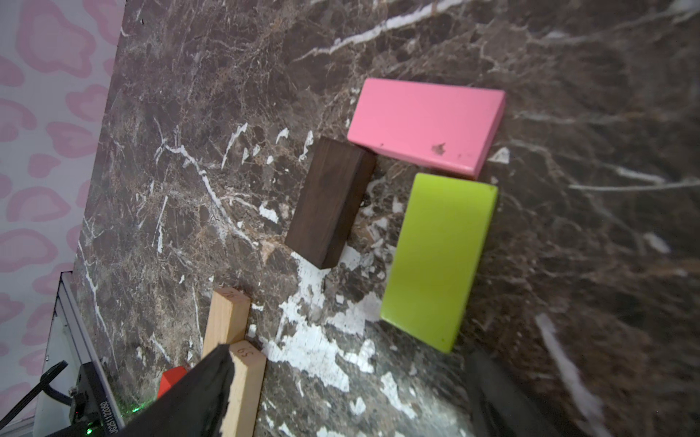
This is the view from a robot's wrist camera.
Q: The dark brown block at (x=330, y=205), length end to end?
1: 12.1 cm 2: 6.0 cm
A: 2: 6.0 cm
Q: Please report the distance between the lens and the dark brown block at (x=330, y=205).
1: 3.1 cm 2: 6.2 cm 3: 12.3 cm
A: 3: 12.3 cm
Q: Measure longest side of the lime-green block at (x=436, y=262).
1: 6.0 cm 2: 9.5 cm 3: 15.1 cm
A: 1: 6.0 cm
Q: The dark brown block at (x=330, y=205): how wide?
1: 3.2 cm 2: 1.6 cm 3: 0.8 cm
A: 1: 3.2 cm
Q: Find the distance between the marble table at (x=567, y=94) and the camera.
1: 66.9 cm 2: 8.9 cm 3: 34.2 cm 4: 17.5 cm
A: 2: 8.9 cm
